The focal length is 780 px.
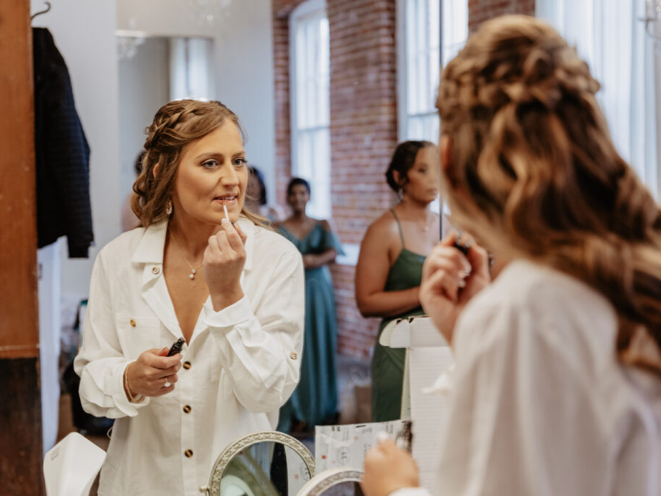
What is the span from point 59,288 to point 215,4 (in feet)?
4.04

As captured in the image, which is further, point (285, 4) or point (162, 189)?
point (285, 4)

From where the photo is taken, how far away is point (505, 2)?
12.2ft

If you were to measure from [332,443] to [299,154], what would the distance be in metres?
1.77

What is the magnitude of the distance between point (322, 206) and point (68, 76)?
1259mm

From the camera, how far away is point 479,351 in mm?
717

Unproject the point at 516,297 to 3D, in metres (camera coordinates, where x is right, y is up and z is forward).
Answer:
(0.17, -0.04, 0.71)

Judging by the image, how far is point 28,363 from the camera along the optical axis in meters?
1.71

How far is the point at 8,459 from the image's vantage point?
5.67ft

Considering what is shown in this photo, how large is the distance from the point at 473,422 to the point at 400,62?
3.26 metres

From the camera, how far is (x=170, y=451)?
1592 millimetres

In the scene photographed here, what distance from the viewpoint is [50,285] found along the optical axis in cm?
301

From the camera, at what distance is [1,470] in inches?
68.1

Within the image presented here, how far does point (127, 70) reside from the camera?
107 inches

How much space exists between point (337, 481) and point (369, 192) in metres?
2.30

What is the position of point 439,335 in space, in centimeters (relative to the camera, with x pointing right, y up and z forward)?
(20, -16, 144)

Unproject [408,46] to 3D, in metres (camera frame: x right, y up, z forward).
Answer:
(0.37, 0.96, 3.74)

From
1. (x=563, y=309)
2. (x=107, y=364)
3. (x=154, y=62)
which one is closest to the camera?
(x=563, y=309)

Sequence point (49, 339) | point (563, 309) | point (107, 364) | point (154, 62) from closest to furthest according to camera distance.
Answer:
point (563, 309) → point (107, 364) → point (154, 62) → point (49, 339)

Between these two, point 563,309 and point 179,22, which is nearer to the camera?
point 563,309

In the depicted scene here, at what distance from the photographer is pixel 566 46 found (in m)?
0.80

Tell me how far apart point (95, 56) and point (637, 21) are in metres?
2.31

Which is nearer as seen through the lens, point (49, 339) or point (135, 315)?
point (135, 315)
